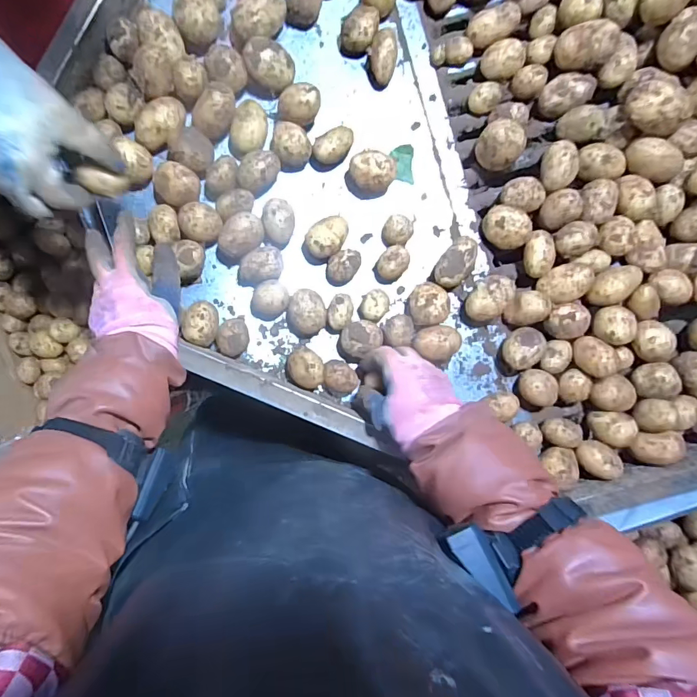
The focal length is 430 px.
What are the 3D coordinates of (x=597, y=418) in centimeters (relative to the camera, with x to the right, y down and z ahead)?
(30.0, 8.8, 55.8)

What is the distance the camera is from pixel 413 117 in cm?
55.4

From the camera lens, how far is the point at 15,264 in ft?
2.242

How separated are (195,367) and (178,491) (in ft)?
0.446

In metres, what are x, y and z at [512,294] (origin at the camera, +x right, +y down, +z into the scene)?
(0.187, -0.060, 0.527)

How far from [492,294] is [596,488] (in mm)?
266

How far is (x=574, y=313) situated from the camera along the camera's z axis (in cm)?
53.1

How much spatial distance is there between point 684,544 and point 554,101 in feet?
2.138

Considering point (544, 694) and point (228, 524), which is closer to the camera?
point (544, 694)

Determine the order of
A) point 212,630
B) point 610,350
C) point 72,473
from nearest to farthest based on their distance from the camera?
point 212,630 < point 72,473 < point 610,350

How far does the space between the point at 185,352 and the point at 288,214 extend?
19.9 cm

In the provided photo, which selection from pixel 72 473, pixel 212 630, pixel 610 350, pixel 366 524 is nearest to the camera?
pixel 212 630

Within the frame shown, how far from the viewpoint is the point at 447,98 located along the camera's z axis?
557 millimetres

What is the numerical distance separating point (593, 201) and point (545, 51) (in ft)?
0.595

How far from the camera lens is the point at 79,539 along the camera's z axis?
0.284 meters

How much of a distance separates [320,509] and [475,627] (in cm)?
12.0

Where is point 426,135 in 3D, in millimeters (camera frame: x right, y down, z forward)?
(92, -258, 553)

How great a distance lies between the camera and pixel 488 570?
0.346 meters

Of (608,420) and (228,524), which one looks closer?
(228,524)

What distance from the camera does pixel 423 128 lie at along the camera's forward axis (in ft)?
1.815

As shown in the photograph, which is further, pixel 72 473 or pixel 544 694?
pixel 72 473

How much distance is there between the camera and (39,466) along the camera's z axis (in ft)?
0.983

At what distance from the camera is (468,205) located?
561 mm
